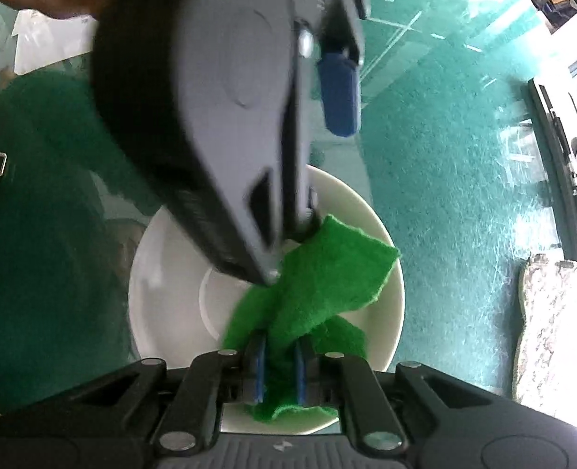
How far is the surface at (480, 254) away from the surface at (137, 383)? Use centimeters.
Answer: 23.8 cm
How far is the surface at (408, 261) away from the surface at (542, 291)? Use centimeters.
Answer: 14.4 cm
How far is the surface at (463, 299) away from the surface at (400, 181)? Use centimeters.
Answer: 9.2 cm
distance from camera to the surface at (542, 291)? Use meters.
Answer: 0.236 m
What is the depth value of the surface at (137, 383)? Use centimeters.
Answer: 7.2 cm
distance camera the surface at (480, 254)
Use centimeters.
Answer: 23.0 cm
